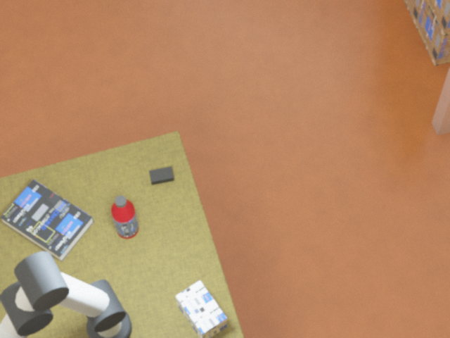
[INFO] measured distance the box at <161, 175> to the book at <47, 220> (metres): 0.3
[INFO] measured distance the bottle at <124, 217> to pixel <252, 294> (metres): 0.9
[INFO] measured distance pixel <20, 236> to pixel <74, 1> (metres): 1.5
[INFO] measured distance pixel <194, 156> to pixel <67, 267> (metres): 1.0
